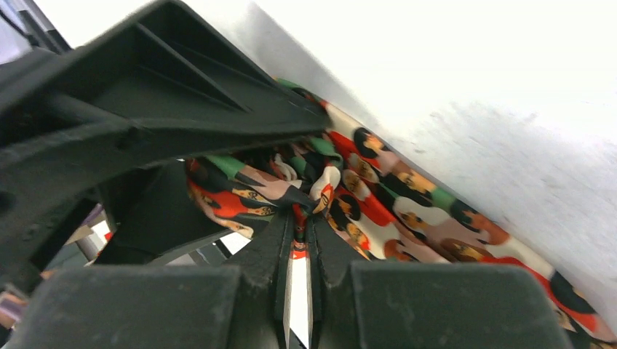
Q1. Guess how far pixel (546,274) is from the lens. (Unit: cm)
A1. 10.5 cm

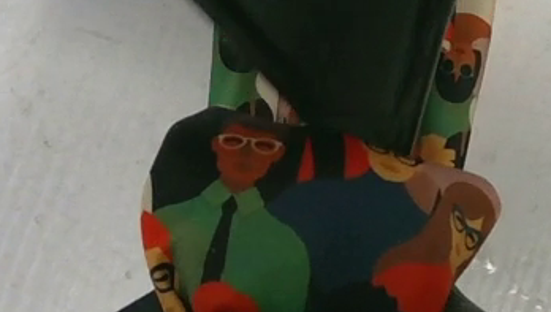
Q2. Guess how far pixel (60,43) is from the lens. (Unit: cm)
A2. 16.8 cm

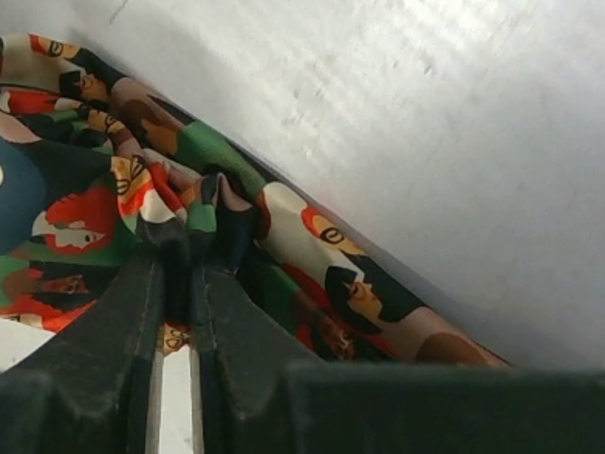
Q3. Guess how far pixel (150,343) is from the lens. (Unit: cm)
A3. 9.7 cm

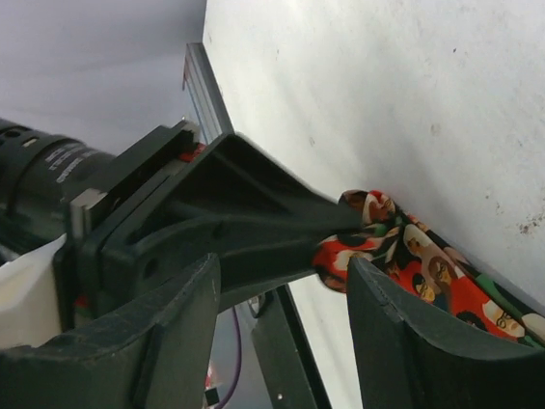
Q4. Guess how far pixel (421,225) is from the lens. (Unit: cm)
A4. 20.4 cm

